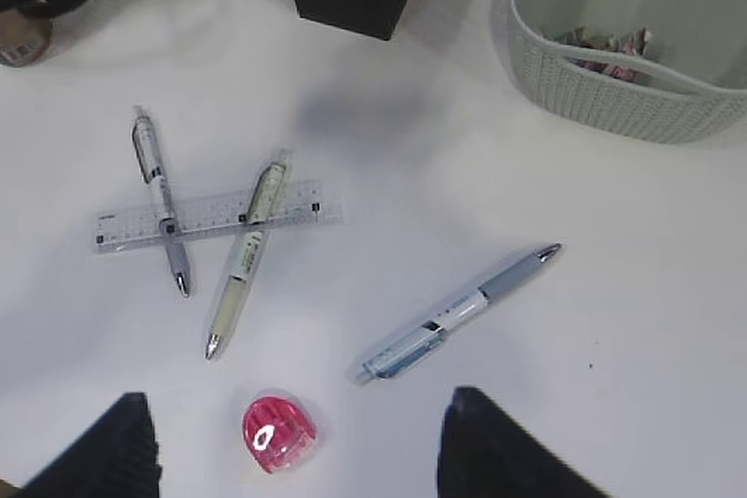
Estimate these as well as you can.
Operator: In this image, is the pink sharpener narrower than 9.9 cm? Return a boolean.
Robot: true
